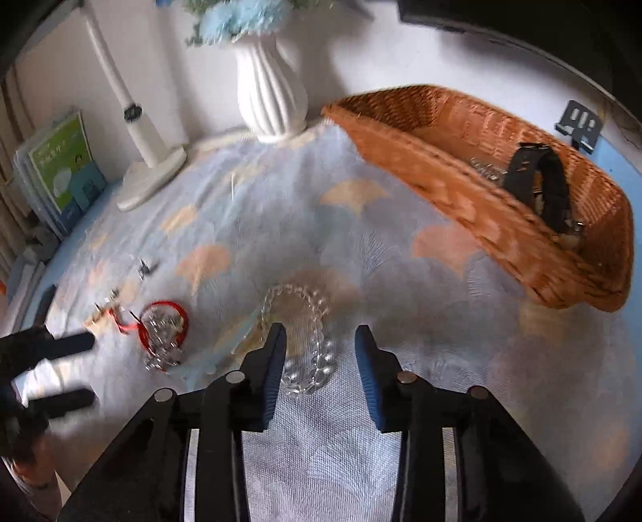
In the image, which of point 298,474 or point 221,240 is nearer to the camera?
point 298,474

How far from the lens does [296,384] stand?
123mm

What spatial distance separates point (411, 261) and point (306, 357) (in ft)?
0.299

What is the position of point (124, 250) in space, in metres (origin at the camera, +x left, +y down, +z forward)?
(0.244, -0.020, 0.238)

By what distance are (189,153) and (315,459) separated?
0.465 metres

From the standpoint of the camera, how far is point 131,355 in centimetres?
14.8

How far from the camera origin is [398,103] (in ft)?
0.767

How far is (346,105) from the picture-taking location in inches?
8.36

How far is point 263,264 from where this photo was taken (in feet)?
0.593

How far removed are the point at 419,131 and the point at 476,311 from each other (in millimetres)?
227

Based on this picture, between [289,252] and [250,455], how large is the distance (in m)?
0.140

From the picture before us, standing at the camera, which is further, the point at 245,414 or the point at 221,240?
the point at 221,240

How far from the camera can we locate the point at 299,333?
142mm

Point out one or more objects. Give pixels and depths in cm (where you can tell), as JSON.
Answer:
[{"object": "table", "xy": [461, 348], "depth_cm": 11.6}, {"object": "clear bead bracelet", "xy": [299, 333]}, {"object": "green-covered book", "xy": [60, 160]}, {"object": "black strap", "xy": [538, 180]}, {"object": "red cord bracelet", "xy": [162, 325]}, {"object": "white vase", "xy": [269, 92], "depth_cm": 24.4}]

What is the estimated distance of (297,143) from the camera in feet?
0.966

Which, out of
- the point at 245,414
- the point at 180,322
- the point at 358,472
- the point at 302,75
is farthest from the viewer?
the point at 302,75

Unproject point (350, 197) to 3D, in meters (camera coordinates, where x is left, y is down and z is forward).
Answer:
(-0.027, -0.060, 0.209)

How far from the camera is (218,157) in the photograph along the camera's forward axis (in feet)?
1.053
